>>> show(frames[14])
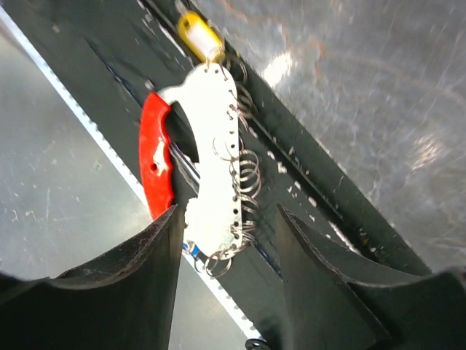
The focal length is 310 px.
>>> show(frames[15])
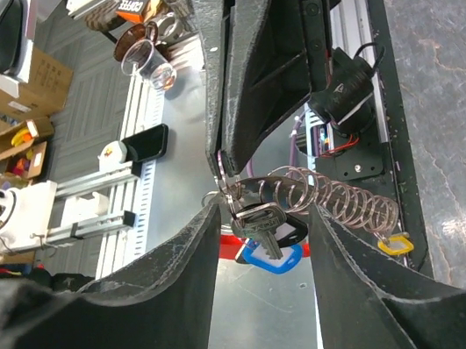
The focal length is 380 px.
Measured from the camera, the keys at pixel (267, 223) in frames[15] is seventeen centimetres away.
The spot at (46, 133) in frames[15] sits two hundred seventy-one centimetres from the camera.
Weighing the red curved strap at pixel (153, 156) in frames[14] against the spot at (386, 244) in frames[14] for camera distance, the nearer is the spot at (386, 244) in frames[14].
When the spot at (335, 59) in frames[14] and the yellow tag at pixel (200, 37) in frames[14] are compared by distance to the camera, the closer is the spot at (335, 59) in frames[14].
